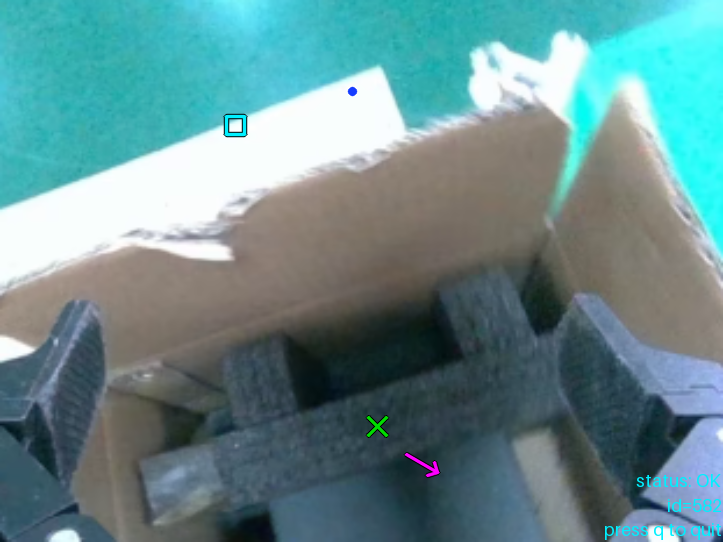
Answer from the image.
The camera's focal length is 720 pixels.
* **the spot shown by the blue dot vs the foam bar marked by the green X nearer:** the foam bar marked by the green X
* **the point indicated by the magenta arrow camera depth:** 32.7cm
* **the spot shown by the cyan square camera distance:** 46.0cm
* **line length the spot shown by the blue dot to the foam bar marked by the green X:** 22.4cm
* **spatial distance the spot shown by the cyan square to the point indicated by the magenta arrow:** 25.6cm
